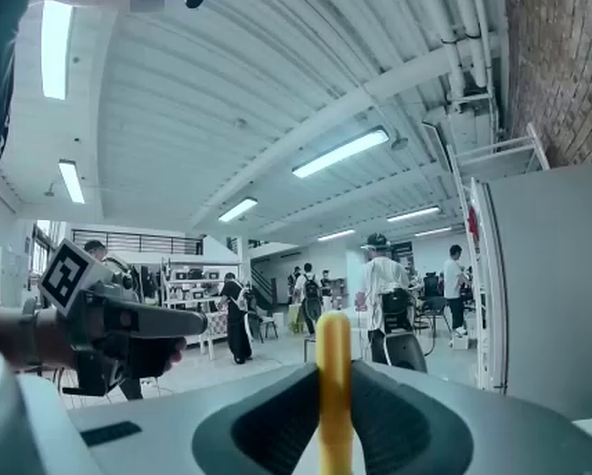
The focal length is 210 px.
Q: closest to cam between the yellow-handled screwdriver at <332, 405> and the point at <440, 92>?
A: the yellow-handled screwdriver at <332, 405>
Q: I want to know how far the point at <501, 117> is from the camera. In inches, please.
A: 50.7 in
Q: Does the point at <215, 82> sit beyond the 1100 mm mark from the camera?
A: yes
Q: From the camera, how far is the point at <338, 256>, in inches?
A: 168.5 in
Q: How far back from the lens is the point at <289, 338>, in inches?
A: 162.0 in
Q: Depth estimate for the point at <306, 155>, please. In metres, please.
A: 2.756 m
